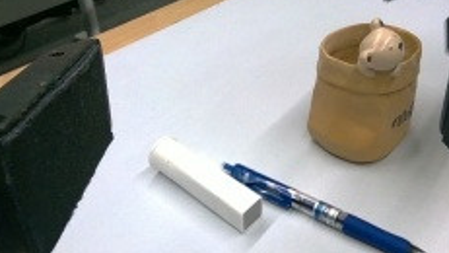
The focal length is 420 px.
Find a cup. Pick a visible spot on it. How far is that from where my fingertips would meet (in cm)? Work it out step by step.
Where the fingertips would meet: pixel (282, 89), depth: about 11.2 cm
Cup: pixel (362, 102), depth: about 28.6 cm
Ahead = object depth - fingertip depth = 28.6 - 11.2 = 17.4 cm
Right of the fingertips: about 7.0 cm
Down from the fingertips: about 1.1 cm
Straight-line distance = sqrt(ahead^2 + right^2 + down^2) = sqrt(17.4^2 + 7.0^2 + 1.1^2) = 18.8 cm
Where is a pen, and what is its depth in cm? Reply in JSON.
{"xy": [329, 215], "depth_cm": 26.3}
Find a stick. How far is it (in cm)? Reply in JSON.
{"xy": [205, 181], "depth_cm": 27.7}
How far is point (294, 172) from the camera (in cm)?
30.9
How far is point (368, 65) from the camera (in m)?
0.261
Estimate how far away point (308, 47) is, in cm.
47.4
